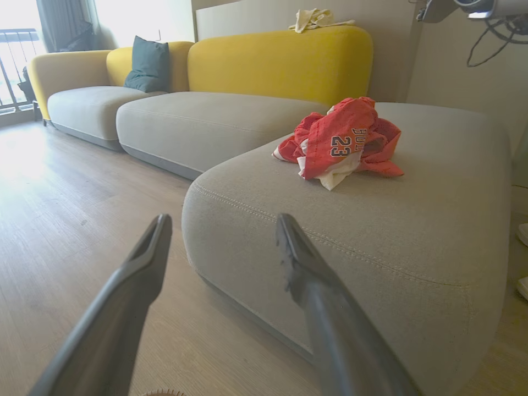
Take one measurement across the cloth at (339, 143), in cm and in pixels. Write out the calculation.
Real span: about 23.8 cm
Edges: (275, 157), (400, 131)
Span in the image = sqrt((400 - 275)^2 + (157 - 131)^2) = 128 px
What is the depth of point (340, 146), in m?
0.453
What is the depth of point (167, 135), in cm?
129.4
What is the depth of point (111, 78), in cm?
253.9
